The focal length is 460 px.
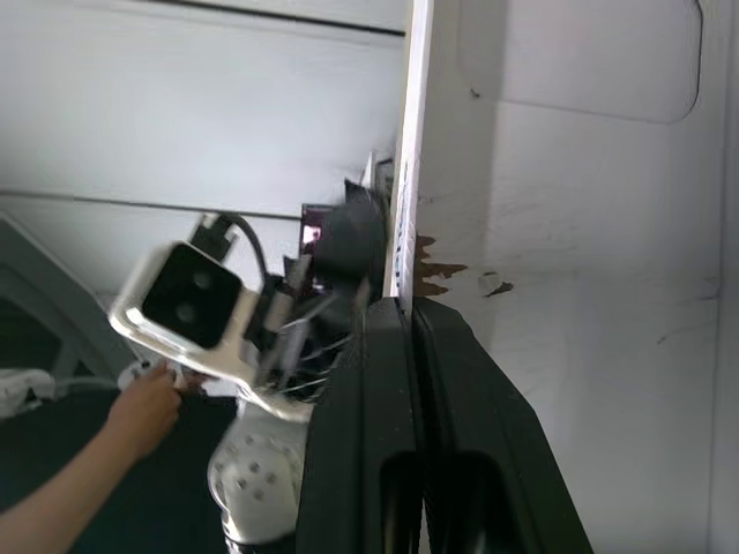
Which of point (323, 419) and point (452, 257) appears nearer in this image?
point (323, 419)

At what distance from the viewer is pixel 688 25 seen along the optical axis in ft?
0.49

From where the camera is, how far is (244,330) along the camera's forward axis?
214mm

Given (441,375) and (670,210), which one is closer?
(441,375)

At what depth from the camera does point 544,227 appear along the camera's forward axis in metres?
0.14

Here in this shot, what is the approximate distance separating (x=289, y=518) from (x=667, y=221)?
0.25 metres

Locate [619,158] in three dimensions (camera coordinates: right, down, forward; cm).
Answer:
(8.1, -3.8, 14.4)

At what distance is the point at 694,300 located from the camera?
0.480 feet

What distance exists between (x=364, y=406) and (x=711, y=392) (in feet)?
0.47

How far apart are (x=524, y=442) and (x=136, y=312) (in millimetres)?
179

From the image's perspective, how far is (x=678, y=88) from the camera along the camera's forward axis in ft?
0.48

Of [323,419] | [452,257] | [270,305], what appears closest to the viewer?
[323,419]

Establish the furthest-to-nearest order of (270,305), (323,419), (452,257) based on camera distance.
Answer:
(270,305) > (452,257) > (323,419)

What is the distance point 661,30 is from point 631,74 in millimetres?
19

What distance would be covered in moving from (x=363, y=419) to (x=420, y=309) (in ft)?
0.09

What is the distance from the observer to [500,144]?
0.435 feet

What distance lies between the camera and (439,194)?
0.13 m

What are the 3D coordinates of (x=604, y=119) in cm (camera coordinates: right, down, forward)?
(7.6, -5.0, 14.3)

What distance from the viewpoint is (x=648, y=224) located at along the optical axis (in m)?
0.14

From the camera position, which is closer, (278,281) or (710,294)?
(710,294)

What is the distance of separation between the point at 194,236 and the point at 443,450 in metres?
0.20

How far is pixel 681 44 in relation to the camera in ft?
0.48

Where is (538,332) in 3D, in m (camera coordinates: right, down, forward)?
(0.052, 0.017, 0.135)
